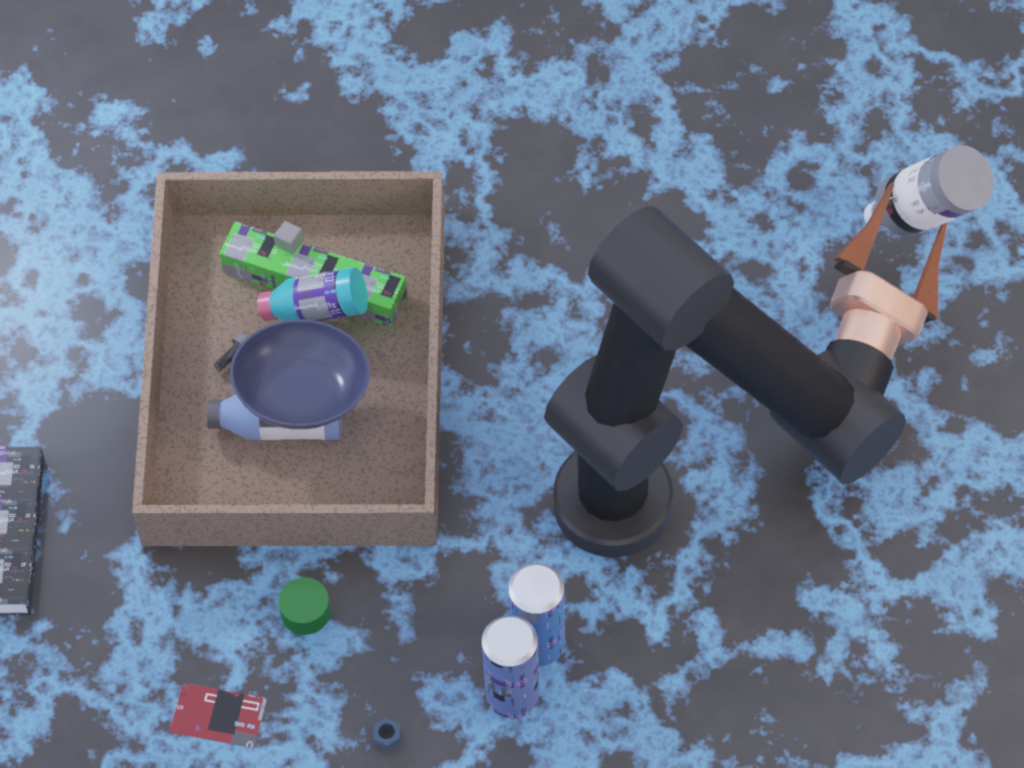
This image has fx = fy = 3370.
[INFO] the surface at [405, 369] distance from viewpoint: 11.5 ft
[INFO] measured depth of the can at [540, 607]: 10.6 ft
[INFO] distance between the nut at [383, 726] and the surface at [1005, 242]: 2.8 ft
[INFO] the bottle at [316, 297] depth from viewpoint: 11.4 ft
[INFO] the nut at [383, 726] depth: 10.9 ft
